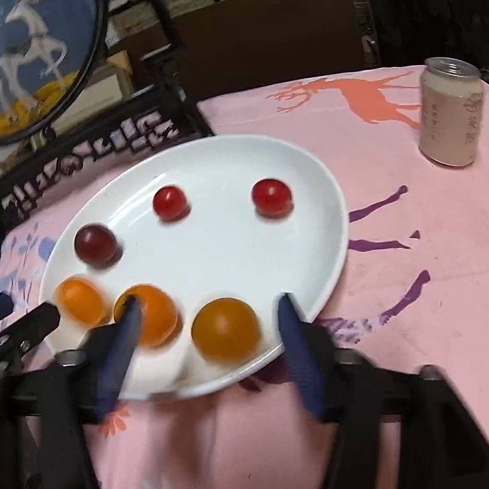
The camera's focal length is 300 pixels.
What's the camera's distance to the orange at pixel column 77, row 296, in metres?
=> around 0.197 m
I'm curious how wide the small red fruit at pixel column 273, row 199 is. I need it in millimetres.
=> around 31 mm
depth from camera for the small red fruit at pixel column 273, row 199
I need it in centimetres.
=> around 21.8 cm
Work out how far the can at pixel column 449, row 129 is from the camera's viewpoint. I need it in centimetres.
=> around 18.1 cm
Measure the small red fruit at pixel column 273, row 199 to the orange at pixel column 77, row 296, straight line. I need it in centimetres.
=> around 16.2 cm
